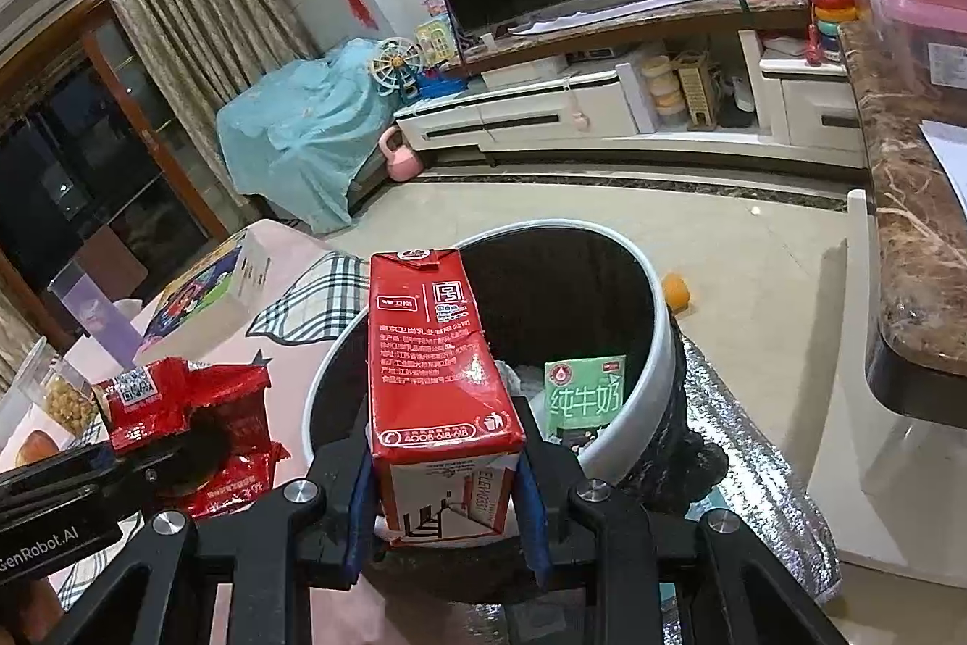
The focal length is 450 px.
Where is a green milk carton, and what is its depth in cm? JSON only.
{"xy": [586, 388], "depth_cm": 22.7}
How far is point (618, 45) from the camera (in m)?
1.08
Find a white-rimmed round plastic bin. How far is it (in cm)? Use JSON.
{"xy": [562, 289], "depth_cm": 27.9}
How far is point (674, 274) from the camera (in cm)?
86.5
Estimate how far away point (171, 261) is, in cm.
342.3
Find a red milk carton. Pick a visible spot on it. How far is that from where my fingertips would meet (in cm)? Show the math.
Where the fingertips would meet: pixel (445, 414), depth ≈ 12.9 cm
Red milk carton: pixel (445, 427), depth ≈ 8.9 cm
Ahead = object depth − fingertip depth = 8.9 − 12.9 = -4.0 cm
Right of the fingertips ≈ 0.0 cm
Down from the fingertips ≈ -0.9 cm
Straight-line distance = √(ahead² + right² + down²) = √((-4.0)² + 0.0² + (-0.9)²) = 4.1 cm
